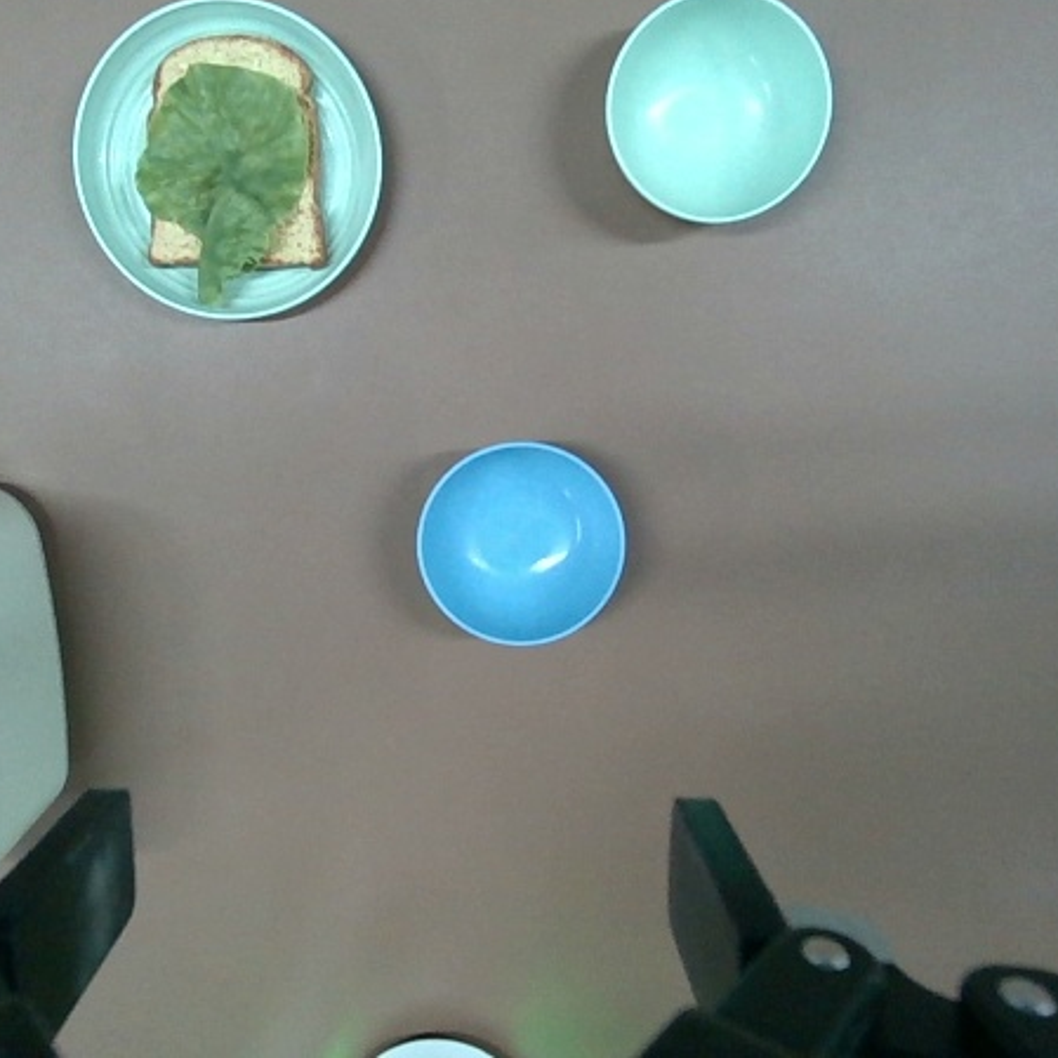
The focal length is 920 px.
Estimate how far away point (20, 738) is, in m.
0.59
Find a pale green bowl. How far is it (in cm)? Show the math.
Pixel: (722, 97)
Edge pixels: (606, 104), (830, 104)
Apparent size = 830 - 606 = 224 px
Actual size: about 13.6 cm
Depth = focal length * actual size / apparent size = 920 * 13.6 / 224 = 55.9 cm
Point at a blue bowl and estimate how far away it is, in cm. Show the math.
Pixel: (524, 526)
Edge pixels: (418, 543), (623, 543)
Apparent size = 623 - 418 = 205 px
Actual size: about 13.7 cm
Depth = focal length * actual size / apparent size = 920 * 13.7 / 205 = 61.5 cm
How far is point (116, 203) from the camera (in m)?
0.60
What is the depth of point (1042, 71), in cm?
59.0
